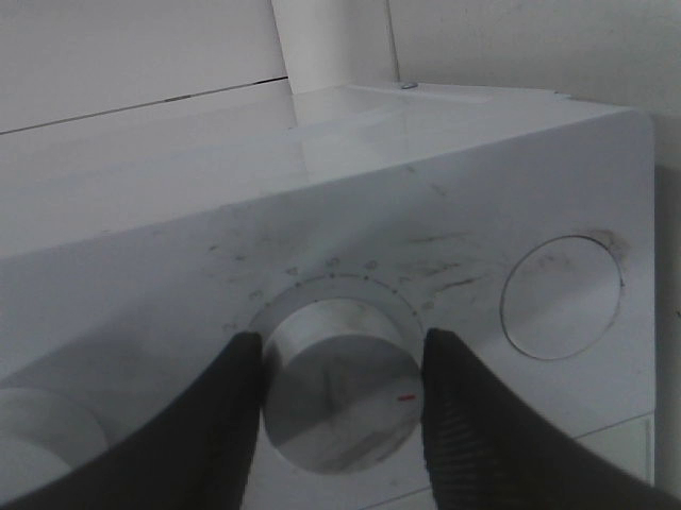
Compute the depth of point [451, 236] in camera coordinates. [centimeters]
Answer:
The camera is 13.1 cm from point [451, 236].
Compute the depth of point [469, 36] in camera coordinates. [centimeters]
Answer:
The camera is 26.1 cm from point [469, 36].
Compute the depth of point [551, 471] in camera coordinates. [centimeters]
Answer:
The camera is 6.8 cm from point [551, 471].
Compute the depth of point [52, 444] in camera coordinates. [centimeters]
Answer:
The camera is 10.8 cm from point [52, 444].
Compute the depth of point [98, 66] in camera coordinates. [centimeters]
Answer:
The camera is 78.5 cm from point [98, 66].
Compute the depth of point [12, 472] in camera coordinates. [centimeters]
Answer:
The camera is 10.6 cm from point [12, 472].
